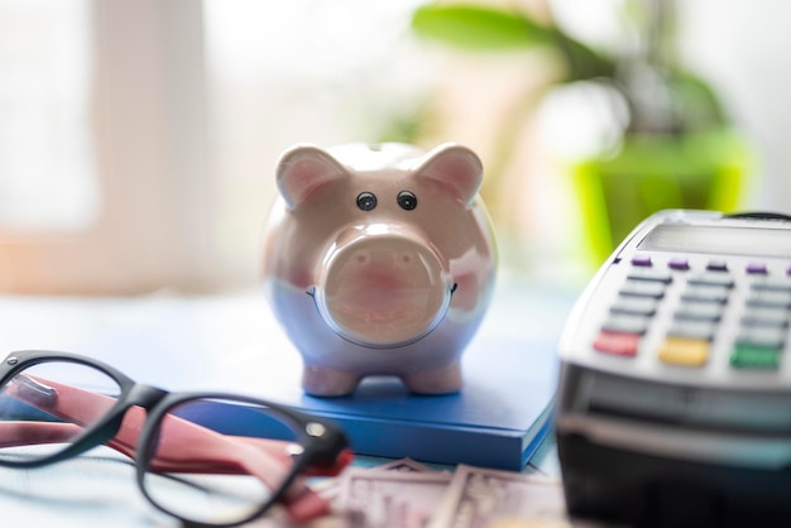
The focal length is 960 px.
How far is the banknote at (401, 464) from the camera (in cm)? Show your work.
Endpoints: (373, 468), (436, 471)
Real size ≈ 3.2 cm
Apparent size = √((436 - 373)² + (471 - 468)²) = 63 px
Depth = focal length × real size / apparent size = 960 × 3.2 / 63 = 48.8 cm
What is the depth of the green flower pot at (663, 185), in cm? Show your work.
Endpoints: (580, 217), (746, 148)
Real size ≈ 16.2 cm
Apparent size = √((746 - 580)² + (217 - 148)²) = 180 px
Depth = focal length × real size / apparent size = 960 × 16.2 / 180 = 86.4 cm
